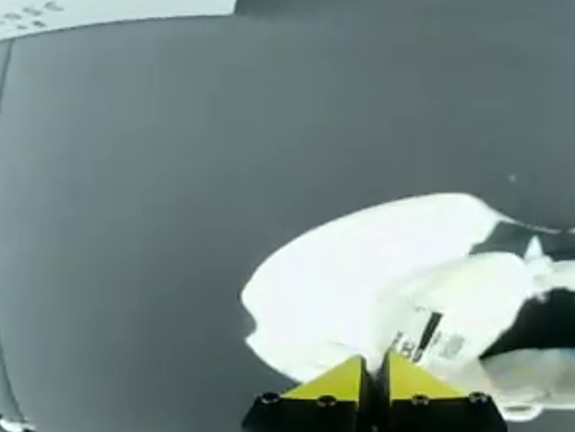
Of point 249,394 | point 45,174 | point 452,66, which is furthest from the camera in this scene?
point 45,174

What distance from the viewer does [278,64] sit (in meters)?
0.244

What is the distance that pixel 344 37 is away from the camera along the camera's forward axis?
23.6 cm

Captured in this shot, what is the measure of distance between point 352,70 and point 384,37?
0.099ft

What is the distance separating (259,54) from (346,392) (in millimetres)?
212

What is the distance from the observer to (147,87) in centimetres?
26.2

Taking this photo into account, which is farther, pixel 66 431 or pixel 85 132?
pixel 66 431

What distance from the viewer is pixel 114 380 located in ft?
0.909

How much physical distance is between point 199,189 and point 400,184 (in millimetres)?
125

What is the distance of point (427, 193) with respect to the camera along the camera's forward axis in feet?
0.751

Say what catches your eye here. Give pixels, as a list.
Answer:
- tongue (425, 342)

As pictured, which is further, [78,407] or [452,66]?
[78,407]

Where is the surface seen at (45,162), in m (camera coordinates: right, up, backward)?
(-0.196, 0.039, -0.282)

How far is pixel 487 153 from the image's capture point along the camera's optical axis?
221 millimetres

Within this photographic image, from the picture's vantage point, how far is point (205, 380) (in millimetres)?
261

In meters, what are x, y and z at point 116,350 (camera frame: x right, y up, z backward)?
(-0.131, -0.098, -0.275)

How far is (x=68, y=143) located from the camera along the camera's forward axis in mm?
277

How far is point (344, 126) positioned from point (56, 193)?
0.222m
